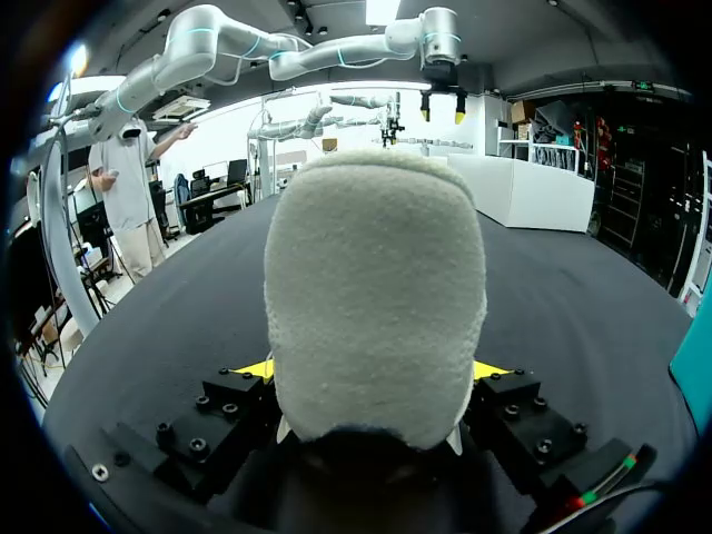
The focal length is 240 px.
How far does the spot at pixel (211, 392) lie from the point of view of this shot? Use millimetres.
About 62 mm.

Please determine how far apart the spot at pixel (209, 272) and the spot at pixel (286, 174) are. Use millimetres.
I'd say 4344 mm.

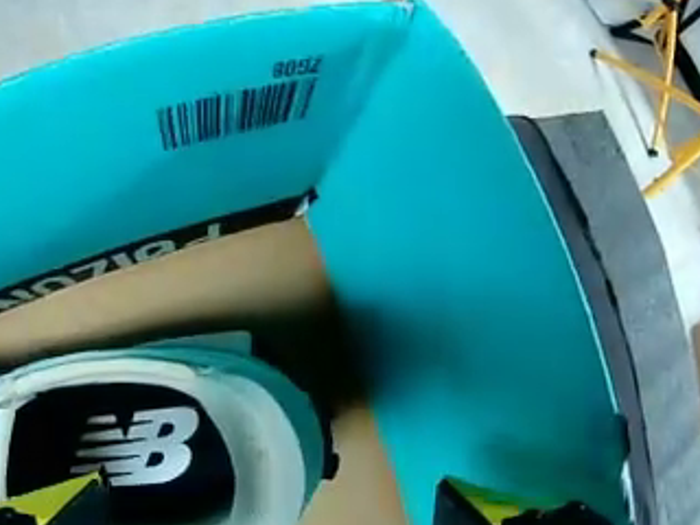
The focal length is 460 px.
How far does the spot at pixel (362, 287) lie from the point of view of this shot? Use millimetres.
About 191 mm.

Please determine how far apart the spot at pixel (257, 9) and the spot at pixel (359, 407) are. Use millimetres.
I'd say 1344 mm.

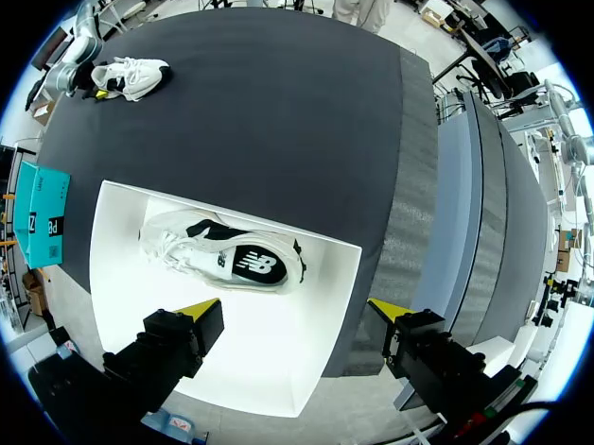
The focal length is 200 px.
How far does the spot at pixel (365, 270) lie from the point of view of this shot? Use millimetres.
About 367 mm.

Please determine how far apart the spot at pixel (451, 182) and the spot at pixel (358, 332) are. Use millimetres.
I'd say 620 mm.

